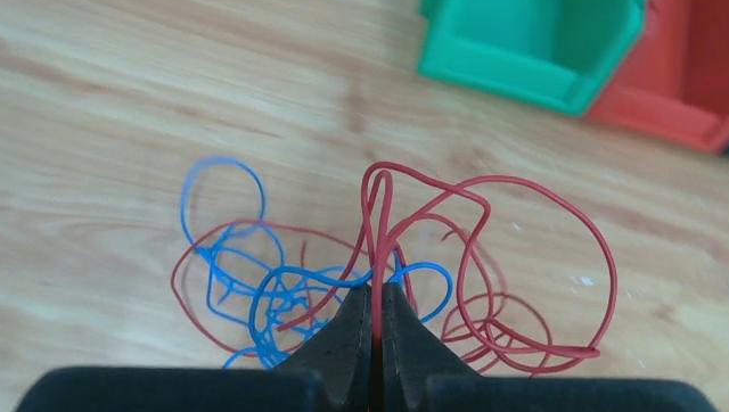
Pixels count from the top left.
Q1. Report the depth value at the surface at 573,117.
A1. 365 mm

Q2. I'd like to know the distance between the surface at 324,153 and the surface at 101,96.
A2. 133 mm

Q3. Is the surface at 609,47 nearer to the camera than the surface at 580,163, or the other way round?
A3. the surface at 609,47

Q4. Is the surface at 101,96 in front of the surface at 650,214, as seen from the camera? (Y/N)
A4. Y

Q5. Give the depth of the surface at 459,81 relative to the camera.
A5. 314 mm

Q6. Where along the depth axis is the surface at 324,153, counting from the camera?
A6. 318 mm

